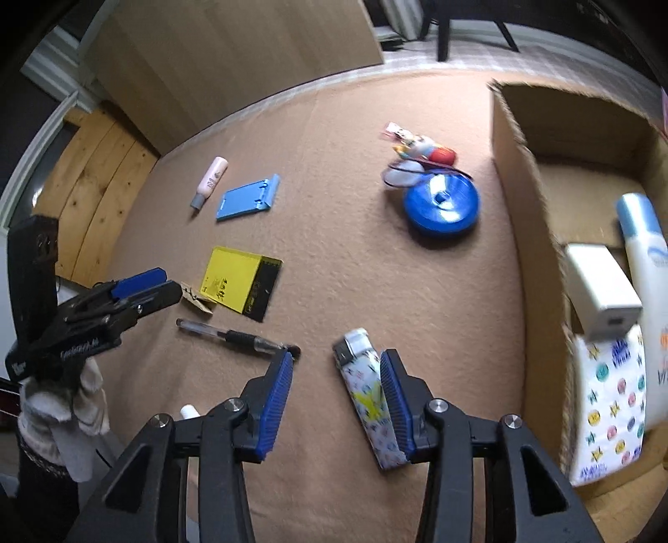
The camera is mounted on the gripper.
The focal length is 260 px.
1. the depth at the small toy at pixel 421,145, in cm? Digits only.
15.6
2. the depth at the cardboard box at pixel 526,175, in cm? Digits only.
8.7
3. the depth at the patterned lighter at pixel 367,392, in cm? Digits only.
13.4
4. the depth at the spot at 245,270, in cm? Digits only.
21.0
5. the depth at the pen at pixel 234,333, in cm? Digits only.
18.4
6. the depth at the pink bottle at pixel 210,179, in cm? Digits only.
26.9
